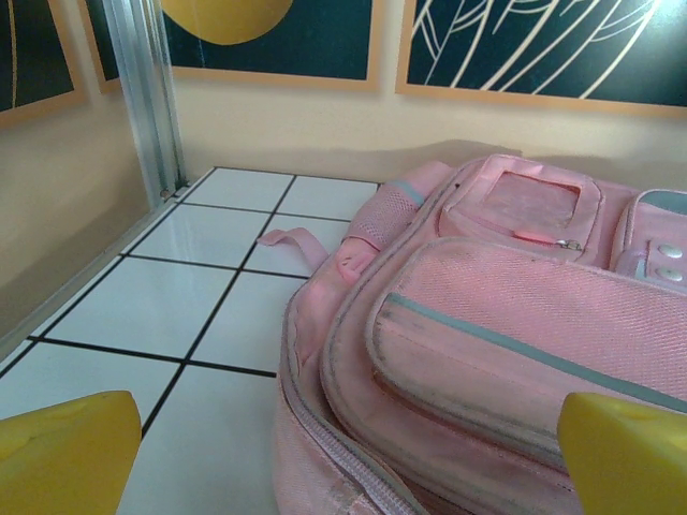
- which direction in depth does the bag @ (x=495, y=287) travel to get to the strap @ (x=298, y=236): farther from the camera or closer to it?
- Farther.
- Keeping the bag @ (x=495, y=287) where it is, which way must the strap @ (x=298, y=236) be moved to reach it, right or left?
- Right.
